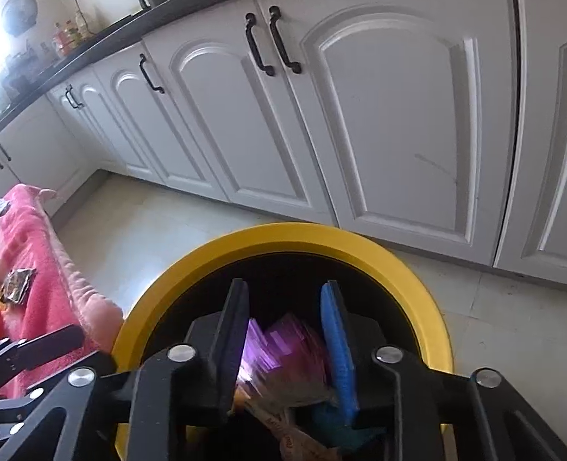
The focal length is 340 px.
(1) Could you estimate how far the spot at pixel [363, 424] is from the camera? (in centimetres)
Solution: ~7.0 centimetres
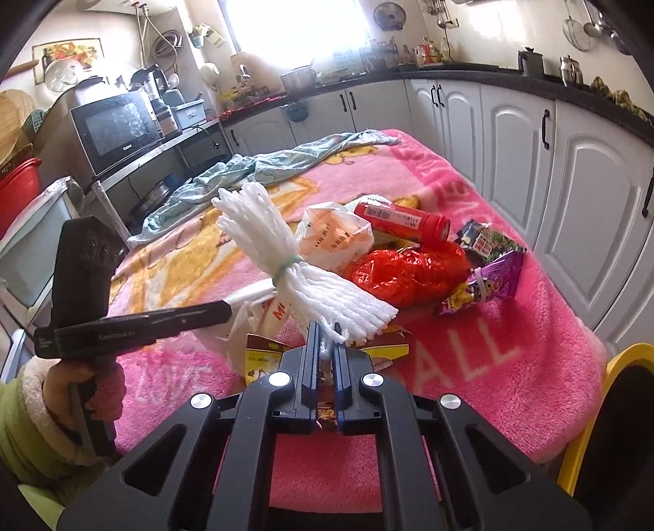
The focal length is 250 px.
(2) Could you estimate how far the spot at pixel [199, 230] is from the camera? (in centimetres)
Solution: ~46.8 centimetres
